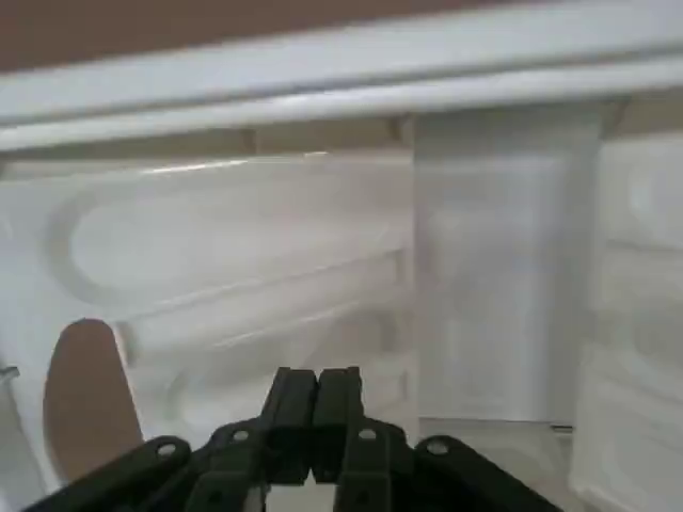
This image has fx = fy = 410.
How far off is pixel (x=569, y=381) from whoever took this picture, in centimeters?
roughly 31.3 centimeters
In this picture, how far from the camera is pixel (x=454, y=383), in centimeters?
roughly 32.9 centimeters
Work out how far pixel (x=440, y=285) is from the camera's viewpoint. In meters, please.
roughly 0.309 meters
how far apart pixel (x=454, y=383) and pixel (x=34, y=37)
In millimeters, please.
roughly 417 millimeters
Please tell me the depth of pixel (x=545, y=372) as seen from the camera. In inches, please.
roughly 12.4 inches
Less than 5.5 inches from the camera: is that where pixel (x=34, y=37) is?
no
